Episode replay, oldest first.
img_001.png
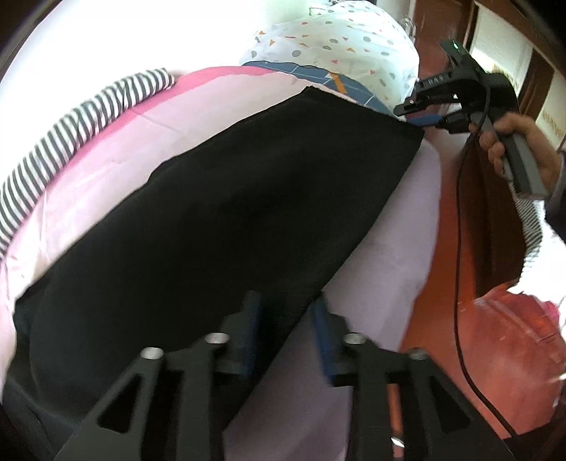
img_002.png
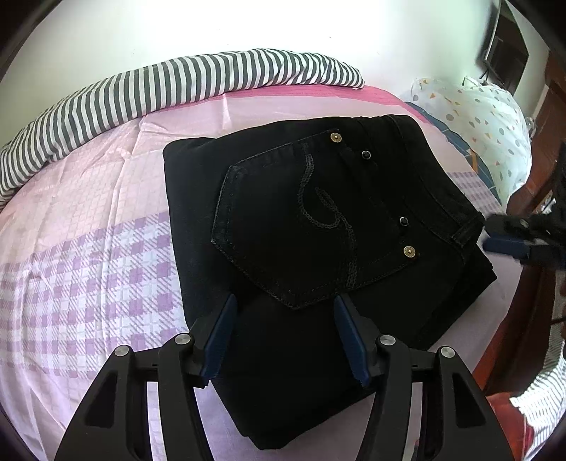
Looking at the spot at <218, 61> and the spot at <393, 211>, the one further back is the spot at <218, 61>.
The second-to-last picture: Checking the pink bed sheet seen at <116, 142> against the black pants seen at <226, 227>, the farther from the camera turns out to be the pink bed sheet.
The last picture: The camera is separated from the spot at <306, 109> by 321 millimeters.
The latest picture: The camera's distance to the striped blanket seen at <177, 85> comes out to 267 millimeters.
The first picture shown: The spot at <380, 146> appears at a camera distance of 217 millimeters.
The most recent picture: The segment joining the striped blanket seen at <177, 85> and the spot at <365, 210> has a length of 359 millimeters.
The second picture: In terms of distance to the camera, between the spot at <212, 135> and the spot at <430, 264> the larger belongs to the spot at <212, 135>.
